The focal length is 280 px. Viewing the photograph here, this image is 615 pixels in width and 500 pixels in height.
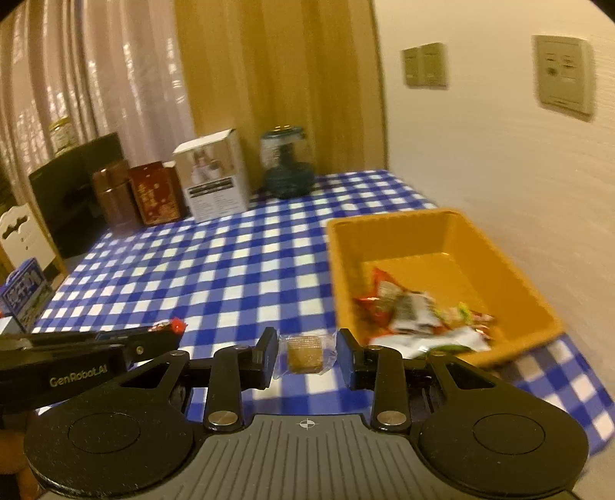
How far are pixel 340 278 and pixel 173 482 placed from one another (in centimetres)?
26.9

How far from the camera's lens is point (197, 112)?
24.47 inches

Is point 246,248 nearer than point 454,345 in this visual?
No

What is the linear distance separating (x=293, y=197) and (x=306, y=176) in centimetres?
5.7

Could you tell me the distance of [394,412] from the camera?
59 mm

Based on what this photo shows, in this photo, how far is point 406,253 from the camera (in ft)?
1.36

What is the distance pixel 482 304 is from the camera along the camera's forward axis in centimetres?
30.9

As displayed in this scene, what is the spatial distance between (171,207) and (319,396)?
0.59 metres

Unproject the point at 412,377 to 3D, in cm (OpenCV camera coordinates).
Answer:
(3.4, 3.5, 8.3)

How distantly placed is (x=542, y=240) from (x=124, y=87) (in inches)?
72.52

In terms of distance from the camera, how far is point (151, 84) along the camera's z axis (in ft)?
3.86

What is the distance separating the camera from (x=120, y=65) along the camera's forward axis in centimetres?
105.7

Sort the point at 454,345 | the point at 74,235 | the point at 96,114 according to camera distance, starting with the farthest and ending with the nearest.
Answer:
the point at 96,114, the point at 74,235, the point at 454,345

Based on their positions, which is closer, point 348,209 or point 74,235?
point 348,209

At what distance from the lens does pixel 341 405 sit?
9.51 inches

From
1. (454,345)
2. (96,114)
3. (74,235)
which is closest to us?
(454,345)

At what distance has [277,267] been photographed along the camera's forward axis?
0.45 metres

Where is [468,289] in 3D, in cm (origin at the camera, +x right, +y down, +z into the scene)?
(21.4, 3.0, 33.5)

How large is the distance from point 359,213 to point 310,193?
165 millimetres

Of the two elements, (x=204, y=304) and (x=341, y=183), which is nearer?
(x=204, y=304)

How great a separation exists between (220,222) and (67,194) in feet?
2.21

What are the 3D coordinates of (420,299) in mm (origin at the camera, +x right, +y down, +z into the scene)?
(125, 37, 296)

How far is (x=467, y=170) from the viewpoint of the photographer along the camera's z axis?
1.345 ft
